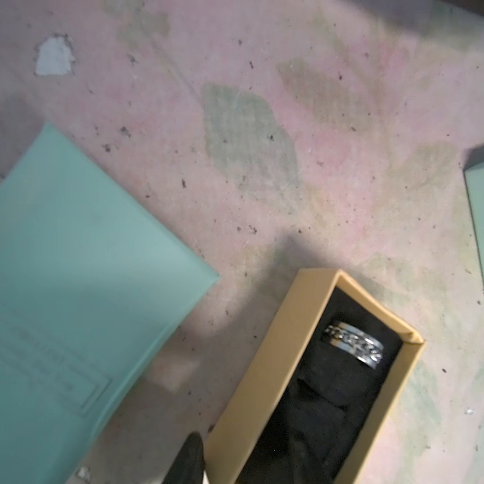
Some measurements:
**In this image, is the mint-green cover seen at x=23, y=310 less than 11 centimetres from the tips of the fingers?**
Yes.

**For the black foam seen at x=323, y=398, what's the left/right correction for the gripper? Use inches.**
1.1 inches right.

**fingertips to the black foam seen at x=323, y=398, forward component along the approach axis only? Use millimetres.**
8 millimetres.

